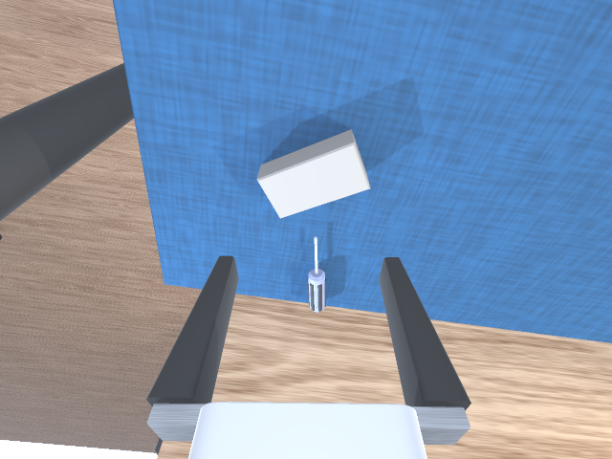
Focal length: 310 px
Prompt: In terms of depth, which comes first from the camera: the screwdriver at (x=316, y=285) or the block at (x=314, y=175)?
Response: Pretty sure it's the block.

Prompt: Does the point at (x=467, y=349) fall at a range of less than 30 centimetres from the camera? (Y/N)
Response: N

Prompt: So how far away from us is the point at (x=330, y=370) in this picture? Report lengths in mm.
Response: It's 664 millimetres away.

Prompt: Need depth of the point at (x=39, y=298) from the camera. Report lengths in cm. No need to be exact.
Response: The depth is 181 centimetres.

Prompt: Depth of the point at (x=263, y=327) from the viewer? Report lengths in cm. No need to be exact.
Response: The point at (x=263, y=327) sits about 72 centimetres away.

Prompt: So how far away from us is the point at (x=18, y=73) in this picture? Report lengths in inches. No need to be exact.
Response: The camera is 40 inches from the point at (x=18, y=73).

